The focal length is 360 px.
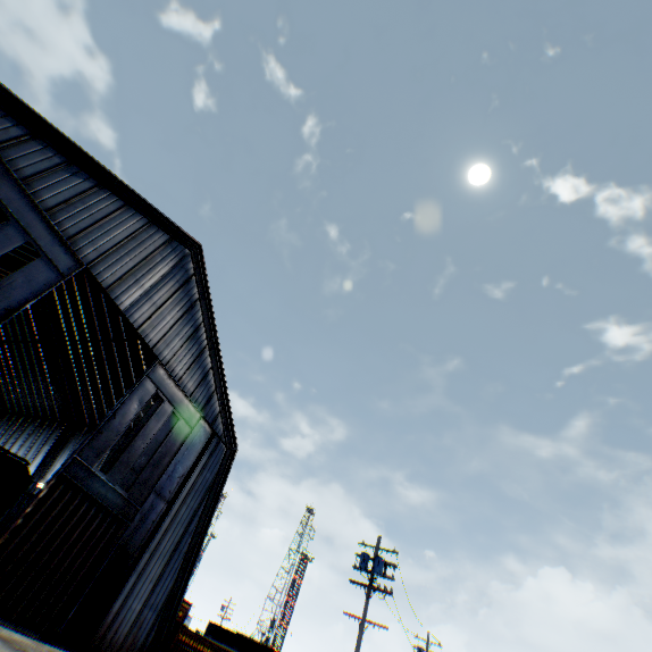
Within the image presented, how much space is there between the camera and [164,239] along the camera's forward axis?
19.0 m

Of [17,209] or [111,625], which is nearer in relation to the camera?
[17,209]

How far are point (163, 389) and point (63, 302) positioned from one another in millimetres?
16409

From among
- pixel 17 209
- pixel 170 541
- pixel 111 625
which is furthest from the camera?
pixel 170 541

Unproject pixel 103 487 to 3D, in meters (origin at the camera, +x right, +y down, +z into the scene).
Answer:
(-9.82, 7.05, 15.70)

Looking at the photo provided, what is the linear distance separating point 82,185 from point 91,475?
12447mm

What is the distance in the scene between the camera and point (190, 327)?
67.5ft

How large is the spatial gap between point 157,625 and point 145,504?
20.2 ft

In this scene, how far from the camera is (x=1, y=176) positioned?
1244 centimetres

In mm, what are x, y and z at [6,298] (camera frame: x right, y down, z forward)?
(-11587, -1009, 12555)

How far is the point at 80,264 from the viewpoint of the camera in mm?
14894

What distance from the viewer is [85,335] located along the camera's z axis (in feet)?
90.7

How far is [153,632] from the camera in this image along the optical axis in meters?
18.1

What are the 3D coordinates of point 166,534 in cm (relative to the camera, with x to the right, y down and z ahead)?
(-841, 1076, 1883)

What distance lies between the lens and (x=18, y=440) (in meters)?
32.6

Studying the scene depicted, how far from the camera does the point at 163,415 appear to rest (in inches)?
731

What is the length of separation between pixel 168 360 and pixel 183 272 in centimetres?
503

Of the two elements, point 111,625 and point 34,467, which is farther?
point 34,467

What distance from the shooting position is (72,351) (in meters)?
28.9

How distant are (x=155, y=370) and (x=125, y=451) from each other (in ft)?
12.8

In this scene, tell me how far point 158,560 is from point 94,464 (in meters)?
6.78

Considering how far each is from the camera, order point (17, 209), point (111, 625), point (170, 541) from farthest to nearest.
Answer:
point (170, 541), point (111, 625), point (17, 209)

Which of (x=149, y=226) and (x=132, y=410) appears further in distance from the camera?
(x=149, y=226)
